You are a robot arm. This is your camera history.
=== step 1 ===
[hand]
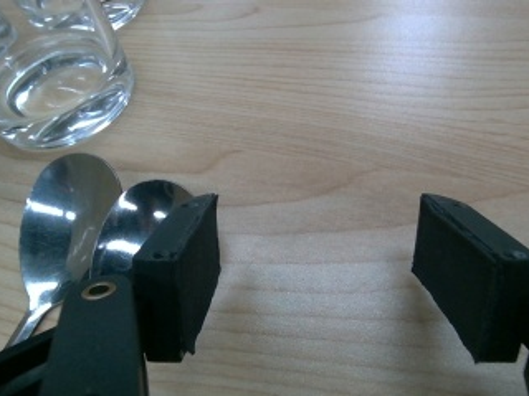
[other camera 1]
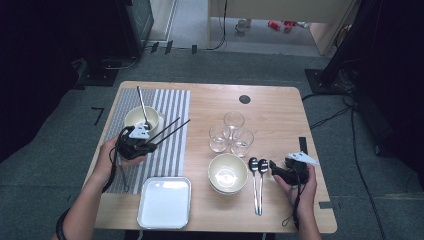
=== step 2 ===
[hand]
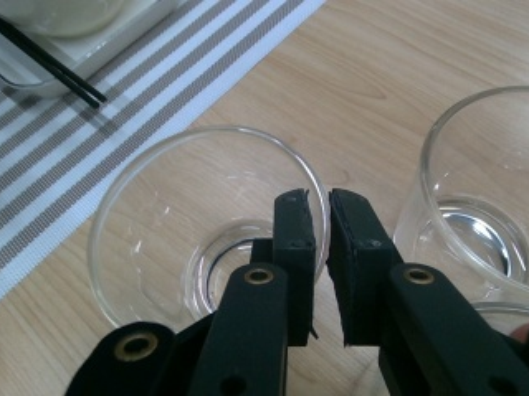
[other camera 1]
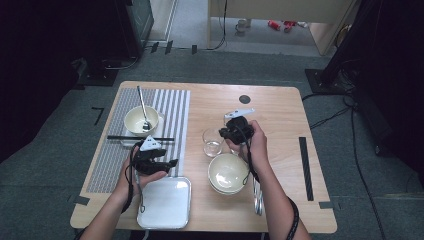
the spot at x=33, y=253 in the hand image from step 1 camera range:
12.0 centimeters
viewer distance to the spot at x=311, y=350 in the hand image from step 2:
16.6 centimeters
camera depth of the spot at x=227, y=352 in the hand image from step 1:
10.6 centimeters
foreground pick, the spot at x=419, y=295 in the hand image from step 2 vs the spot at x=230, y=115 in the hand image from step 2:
The spot at x=419, y=295 in the hand image from step 2
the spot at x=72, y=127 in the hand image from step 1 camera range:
15.6 centimeters
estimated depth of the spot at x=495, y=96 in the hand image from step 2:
11.6 centimeters
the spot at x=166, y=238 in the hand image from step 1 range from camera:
7.5 centimeters
